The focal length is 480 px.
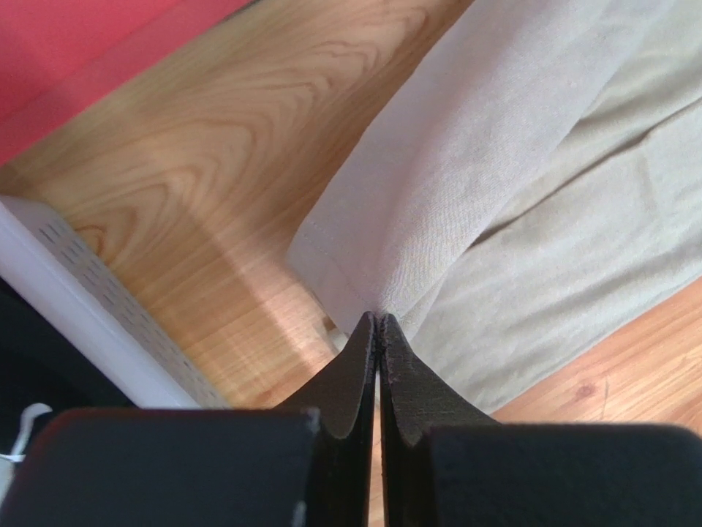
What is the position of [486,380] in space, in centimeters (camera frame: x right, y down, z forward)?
(8.9, 7.7, 30.4)

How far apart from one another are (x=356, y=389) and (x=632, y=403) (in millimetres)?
334

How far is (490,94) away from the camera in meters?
0.18

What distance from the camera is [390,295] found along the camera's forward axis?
0.15m

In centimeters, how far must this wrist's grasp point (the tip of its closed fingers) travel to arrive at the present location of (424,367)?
4.8

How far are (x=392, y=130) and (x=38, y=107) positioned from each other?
0.446 feet

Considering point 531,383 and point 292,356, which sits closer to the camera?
point 292,356

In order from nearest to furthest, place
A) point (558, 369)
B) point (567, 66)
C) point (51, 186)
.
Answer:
point (567, 66) < point (51, 186) < point (558, 369)

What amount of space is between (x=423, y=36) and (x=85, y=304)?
18.8 centimetres

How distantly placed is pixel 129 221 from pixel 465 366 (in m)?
0.21

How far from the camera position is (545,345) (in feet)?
1.00

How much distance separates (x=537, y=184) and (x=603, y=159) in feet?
0.14

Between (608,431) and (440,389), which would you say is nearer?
(608,431)

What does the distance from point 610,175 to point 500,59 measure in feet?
0.43

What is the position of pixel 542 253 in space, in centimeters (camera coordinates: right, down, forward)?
(11.6, -0.6, 28.1)

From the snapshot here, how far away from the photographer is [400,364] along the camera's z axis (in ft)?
0.34

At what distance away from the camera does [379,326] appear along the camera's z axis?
0.13m

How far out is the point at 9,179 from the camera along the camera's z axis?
0.715ft

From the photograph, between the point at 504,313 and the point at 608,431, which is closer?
the point at 608,431

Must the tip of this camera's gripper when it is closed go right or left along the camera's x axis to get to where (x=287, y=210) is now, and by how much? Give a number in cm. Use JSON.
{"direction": "left", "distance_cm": 4.1}

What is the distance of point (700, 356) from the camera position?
334mm

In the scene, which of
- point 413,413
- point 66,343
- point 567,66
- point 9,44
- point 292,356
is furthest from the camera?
point 292,356

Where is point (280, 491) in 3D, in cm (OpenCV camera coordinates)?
(-0.5, 1.5, 3.1)

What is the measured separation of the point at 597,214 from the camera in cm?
27.9

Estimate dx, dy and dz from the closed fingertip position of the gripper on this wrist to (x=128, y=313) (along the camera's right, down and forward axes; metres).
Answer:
(-0.103, 0.001, 0.057)

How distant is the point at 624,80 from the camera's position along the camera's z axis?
0.832 feet

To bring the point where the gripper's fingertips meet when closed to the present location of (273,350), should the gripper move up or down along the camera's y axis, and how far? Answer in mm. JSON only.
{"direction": "down", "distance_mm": 29}
